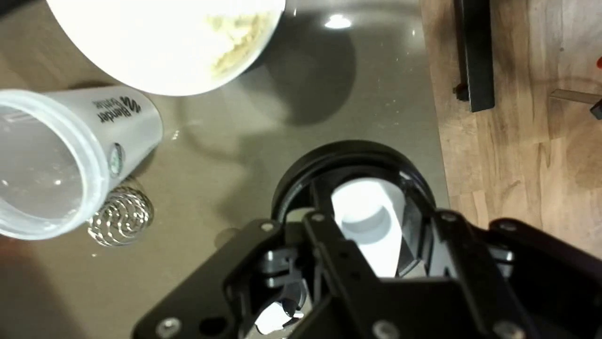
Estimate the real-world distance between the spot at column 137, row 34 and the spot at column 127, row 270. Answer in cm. about 27.2 centimetres
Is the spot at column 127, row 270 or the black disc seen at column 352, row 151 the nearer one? the black disc seen at column 352, row 151
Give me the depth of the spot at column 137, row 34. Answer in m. about 0.237 metres
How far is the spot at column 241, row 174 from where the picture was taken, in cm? about 34.6 centimetres
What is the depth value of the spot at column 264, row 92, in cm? about 31.6 centimetres
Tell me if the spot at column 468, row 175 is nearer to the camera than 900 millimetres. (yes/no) no
